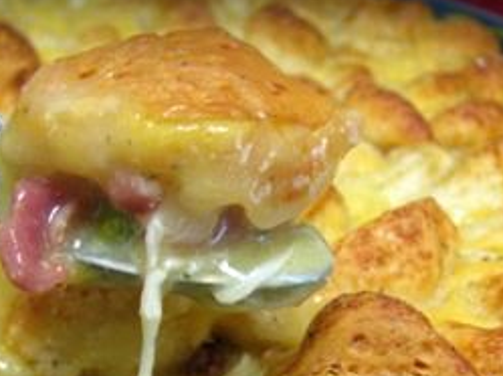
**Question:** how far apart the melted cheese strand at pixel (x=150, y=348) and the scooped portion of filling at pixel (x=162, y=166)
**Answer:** Roughly 0.039 metres

